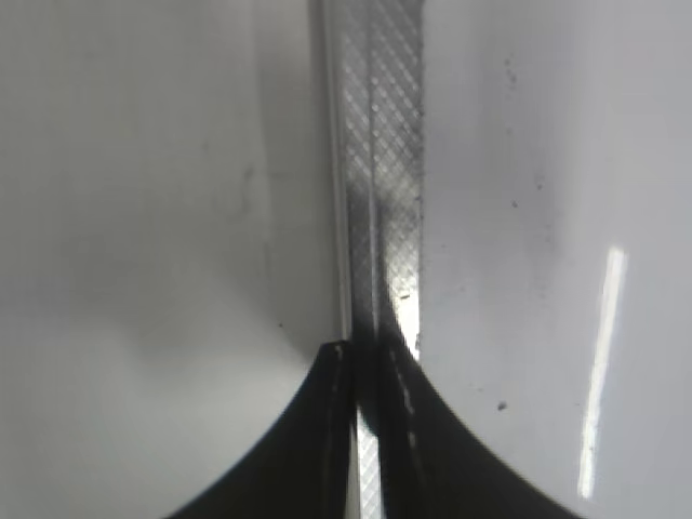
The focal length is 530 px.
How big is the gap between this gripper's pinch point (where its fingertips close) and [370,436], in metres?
0.013

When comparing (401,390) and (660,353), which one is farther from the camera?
(660,353)

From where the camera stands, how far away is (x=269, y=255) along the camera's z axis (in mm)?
111

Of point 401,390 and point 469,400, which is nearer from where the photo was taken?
point 401,390

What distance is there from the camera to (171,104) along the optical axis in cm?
9.8

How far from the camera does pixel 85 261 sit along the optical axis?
10.9 centimetres

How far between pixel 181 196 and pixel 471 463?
0.071 metres

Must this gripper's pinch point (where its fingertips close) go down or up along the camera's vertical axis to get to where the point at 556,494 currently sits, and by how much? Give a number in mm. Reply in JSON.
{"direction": "down", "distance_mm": 35}

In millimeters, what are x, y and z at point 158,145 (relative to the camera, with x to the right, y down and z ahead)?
(-35, -18, 100)

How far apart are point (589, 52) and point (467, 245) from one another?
1.71 inches

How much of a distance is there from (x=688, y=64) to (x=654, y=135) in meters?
0.015

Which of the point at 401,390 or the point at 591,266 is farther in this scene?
the point at 591,266

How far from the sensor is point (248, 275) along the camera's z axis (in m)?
0.115

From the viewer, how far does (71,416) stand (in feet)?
0.358

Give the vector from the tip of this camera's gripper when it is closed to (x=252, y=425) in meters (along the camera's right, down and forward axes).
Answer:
(-0.024, 0.007, 0.002)

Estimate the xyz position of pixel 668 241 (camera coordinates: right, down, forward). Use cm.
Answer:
(7.3, 0.0, 12.2)

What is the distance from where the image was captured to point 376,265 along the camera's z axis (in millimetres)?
102

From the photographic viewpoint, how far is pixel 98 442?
0.113 m

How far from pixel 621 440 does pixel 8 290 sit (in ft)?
0.486

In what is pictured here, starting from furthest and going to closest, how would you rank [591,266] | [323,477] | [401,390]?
1. [591,266]
2. [401,390]
3. [323,477]

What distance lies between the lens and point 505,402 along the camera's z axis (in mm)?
128

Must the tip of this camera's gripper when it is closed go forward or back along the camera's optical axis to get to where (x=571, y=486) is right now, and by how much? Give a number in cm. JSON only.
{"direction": "forward", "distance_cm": 2.7}

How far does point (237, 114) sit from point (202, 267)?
3.4 centimetres

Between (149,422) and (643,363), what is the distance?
116mm

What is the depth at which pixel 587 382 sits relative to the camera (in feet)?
0.424

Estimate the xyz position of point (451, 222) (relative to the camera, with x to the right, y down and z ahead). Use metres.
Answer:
(0.021, -0.004, 0.108)

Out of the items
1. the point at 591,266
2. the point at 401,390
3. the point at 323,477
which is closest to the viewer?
the point at 323,477
